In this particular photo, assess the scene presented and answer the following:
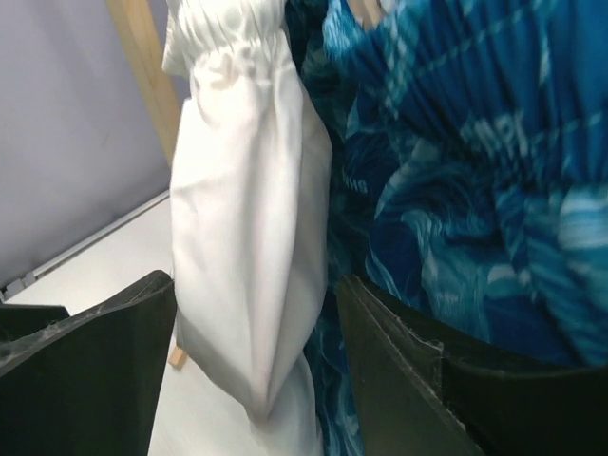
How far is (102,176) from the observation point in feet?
1.838

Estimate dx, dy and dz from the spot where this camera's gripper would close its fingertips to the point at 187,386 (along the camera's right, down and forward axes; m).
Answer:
(-0.124, 0.174, 0.336)

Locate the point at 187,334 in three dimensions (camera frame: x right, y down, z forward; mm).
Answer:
(-36, 33, 123)

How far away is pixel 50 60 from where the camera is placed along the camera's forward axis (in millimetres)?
406

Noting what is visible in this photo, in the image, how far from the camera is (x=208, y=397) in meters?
0.479

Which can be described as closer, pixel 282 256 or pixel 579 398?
pixel 579 398

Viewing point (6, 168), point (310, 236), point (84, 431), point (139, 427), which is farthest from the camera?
point (6, 168)

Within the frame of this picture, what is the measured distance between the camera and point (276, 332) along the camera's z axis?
4.67 inches

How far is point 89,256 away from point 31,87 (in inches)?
9.73

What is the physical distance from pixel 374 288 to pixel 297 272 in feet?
0.082

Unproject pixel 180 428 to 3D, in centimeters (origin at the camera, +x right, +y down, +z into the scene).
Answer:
(-14.2, 23.3, 46.1)

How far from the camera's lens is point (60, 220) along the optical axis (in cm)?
56.5

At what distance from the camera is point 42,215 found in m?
0.536

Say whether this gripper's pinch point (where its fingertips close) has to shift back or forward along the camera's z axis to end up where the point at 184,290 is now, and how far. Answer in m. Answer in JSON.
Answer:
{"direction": "back", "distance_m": 0.028}

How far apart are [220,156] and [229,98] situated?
0.018 m

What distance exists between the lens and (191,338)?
0.401ft

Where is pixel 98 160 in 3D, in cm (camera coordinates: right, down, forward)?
(-28.3, -9.3, 53.6)

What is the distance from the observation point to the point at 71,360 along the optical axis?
69 millimetres

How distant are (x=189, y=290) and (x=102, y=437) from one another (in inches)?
1.84

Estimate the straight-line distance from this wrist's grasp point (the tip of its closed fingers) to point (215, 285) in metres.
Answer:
0.032

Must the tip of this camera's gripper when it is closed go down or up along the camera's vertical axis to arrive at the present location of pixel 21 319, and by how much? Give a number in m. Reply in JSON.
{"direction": "down", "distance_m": 0.055}

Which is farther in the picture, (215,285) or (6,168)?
(6,168)

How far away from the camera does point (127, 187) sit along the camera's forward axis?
608 mm

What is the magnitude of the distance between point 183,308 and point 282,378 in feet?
0.120

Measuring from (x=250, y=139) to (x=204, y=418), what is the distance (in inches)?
17.30

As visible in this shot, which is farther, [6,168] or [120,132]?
[120,132]

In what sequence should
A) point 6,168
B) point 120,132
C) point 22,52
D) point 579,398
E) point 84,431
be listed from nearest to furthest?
point 579,398, point 84,431, point 22,52, point 6,168, point 120,132
